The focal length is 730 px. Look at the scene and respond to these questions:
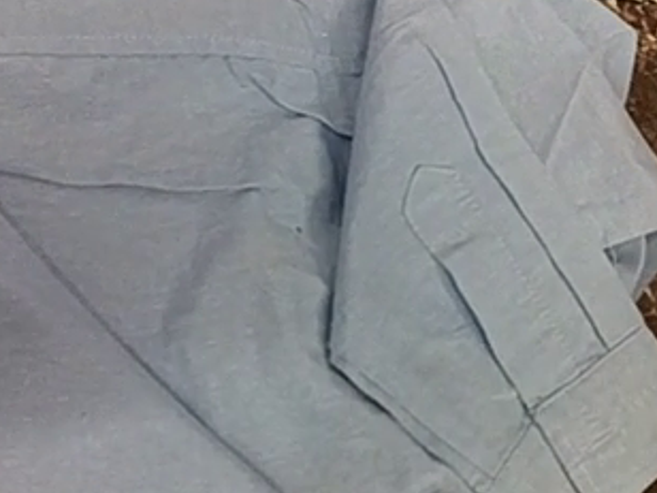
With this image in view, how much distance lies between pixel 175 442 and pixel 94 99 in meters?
0.12

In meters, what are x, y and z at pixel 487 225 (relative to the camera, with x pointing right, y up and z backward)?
(0.061, 0.009, -0.278)

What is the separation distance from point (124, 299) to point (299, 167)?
0.08 meters

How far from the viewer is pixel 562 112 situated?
29.9cm

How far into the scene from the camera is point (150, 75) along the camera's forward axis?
257 millimetres

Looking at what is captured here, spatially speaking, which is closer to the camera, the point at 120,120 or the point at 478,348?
the point at 120,120

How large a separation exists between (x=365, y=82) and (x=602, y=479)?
0.19 metres

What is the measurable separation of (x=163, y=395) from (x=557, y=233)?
0.546ft

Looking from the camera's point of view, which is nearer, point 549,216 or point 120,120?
point 120,120

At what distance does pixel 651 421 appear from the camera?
0.29 metres

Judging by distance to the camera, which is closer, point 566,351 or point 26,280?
point 26,280

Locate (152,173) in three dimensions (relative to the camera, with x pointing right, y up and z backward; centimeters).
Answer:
(-6.1, 2.5, -24.8)

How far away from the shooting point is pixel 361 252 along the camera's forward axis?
263 mm

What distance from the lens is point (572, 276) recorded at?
28.6 centimetres

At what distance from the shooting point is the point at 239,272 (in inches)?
9.76

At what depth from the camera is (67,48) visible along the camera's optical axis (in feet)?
0.80

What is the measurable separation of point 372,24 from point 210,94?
7.9cm

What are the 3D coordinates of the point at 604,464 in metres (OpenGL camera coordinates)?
(0.114, -0.090, -0.278)

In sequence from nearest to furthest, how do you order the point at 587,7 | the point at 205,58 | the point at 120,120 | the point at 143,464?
the point at 143,464
the point at 120,120
the point at 205,58
the point at 587,7

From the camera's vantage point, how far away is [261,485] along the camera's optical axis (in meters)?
0.22

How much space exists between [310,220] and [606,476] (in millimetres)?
160

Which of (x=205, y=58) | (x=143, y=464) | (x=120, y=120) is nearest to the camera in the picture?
(x=143, y=464)

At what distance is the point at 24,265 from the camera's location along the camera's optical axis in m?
0.21
